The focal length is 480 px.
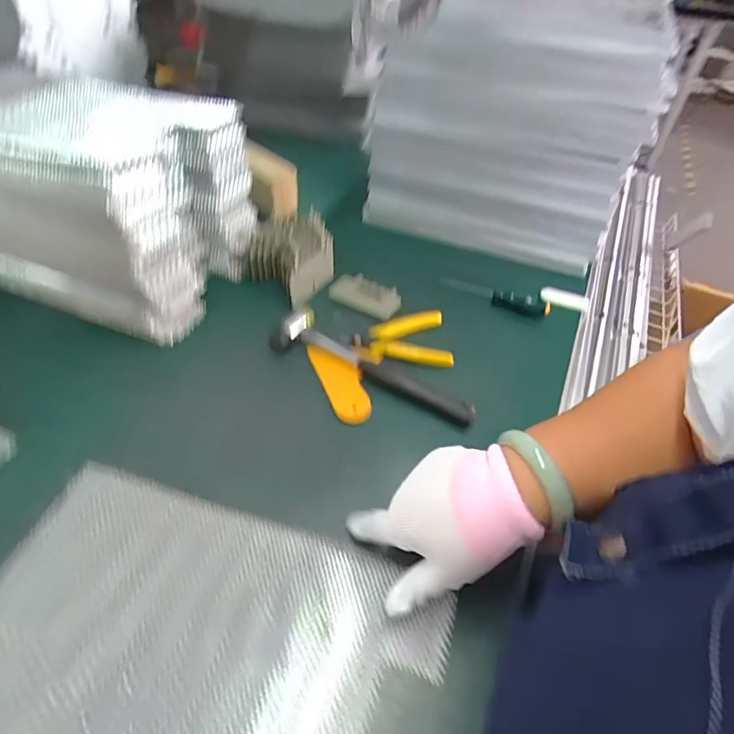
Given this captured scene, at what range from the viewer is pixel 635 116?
54.0 centimetres

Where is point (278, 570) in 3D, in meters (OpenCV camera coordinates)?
(-0.067, 0.154, 0.368)

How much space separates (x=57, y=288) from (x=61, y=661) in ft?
1.292

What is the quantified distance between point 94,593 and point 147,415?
0.227m

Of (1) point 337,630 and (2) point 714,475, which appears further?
(1) point 337,630

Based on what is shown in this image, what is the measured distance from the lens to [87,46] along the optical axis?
0.783 metres

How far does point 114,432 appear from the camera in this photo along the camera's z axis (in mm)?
545

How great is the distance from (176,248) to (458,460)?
1.217ft

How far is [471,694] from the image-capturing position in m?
0.324

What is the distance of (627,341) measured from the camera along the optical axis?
0.840 m

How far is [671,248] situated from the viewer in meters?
1.001

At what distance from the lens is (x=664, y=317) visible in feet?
2.956

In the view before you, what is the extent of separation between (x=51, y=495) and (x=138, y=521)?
20.5 cm

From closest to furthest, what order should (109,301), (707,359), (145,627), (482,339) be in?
(707,359)
(145,627)
(109,301)
(482,339)

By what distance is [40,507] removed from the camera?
52.0 centimetres

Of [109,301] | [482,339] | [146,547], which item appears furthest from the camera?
[482,339]

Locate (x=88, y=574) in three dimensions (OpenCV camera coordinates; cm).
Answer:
(-20.9, 15.6, 36.4)

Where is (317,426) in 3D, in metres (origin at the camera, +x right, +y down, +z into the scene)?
(-0.057, 0.068, 0.556)

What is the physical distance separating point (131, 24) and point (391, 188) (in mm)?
538

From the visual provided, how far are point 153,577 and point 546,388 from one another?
50.4 cm

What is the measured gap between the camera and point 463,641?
0.341 metres

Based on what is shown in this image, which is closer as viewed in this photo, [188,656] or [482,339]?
[188,656]

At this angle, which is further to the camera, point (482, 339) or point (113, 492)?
point (482, 339)
